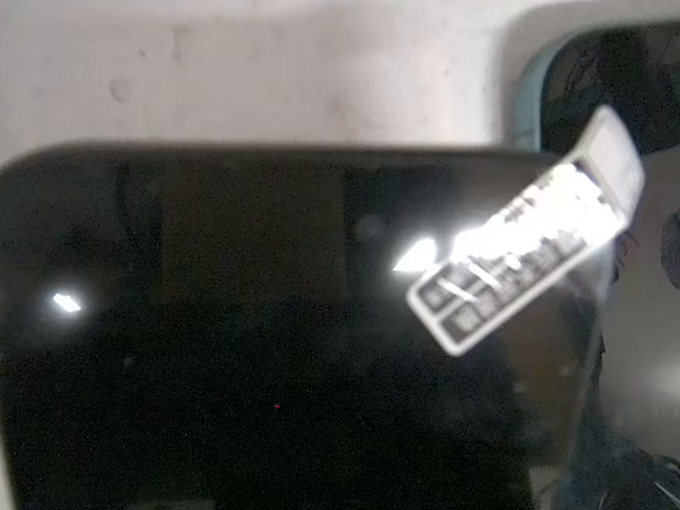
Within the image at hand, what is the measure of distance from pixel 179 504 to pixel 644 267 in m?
0.092

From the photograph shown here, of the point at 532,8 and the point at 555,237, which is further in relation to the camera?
the point at 532,8

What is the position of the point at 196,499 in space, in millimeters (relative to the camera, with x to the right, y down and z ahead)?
(-19, 29, 64)

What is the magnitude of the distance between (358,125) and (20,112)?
0.202 ft

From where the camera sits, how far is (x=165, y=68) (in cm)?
9.3

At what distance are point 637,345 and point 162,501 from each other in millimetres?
93

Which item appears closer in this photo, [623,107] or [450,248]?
[450,248]

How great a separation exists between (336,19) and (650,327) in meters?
0.081

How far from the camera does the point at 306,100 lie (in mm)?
98

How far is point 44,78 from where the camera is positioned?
3.50 inches

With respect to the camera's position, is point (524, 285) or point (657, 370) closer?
point (524, 285)

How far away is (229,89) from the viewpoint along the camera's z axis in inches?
3.75

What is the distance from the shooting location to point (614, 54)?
0.097 metres

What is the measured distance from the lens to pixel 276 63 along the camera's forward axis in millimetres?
96

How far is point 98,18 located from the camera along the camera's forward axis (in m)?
0.090

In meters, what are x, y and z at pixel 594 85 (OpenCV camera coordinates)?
(0.043, -0.027, 0.097)

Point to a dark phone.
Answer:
(267, 353)

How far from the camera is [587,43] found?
9.6cm
